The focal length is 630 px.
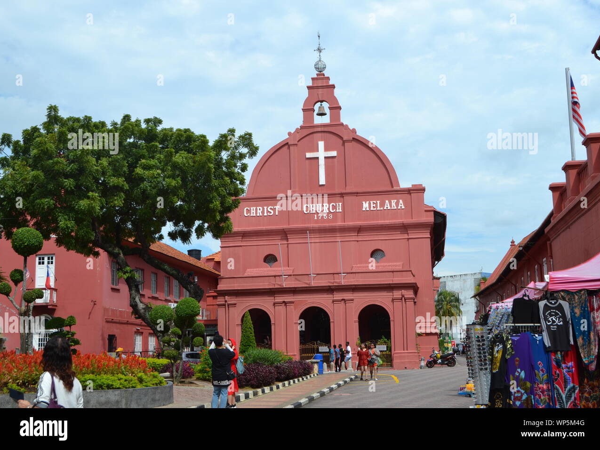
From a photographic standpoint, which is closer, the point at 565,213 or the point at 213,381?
the point at 213,381

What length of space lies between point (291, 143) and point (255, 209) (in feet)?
15.4

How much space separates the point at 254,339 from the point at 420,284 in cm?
1092

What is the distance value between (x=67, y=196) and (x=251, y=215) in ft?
59.4

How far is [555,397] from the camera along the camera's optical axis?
10033 millimetres

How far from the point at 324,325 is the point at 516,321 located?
26.6 m

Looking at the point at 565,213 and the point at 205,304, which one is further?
the point at 205,304

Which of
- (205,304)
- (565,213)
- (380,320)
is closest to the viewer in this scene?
(565,213)

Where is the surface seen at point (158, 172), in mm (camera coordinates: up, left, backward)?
(1899, 5125, -22970)

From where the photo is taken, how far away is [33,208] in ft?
72.6

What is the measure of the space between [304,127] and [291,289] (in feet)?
35.8

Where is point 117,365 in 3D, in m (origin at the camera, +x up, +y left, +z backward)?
(-3.13, 4.08, -14.19)

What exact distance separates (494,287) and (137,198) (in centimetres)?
3665

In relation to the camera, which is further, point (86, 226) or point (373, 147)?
point (373, 147)

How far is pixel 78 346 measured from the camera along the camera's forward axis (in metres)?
29.6

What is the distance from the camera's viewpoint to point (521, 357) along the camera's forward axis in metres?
10.4

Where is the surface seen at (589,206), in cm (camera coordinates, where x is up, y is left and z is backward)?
(47, -736, -1610)

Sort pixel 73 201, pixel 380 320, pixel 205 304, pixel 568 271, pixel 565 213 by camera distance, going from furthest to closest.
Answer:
pixel 205 304
pixel 380 320
pixel 73 201
pixel 565 213
pixel 568 271

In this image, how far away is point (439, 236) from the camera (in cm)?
4656

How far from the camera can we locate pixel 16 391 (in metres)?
5.86

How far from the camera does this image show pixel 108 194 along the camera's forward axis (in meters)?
23.2

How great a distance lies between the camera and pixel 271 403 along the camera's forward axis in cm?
1472

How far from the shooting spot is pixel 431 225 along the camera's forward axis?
124 ft
